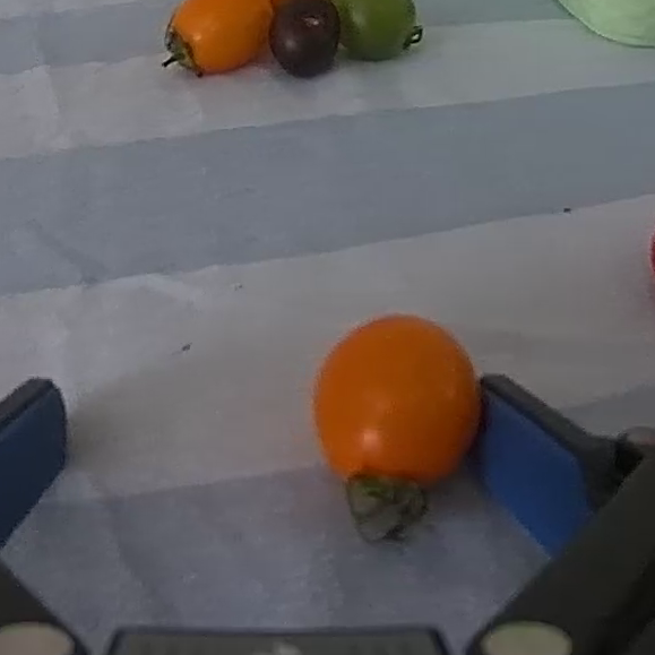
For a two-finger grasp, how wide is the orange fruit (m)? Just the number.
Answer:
0.028
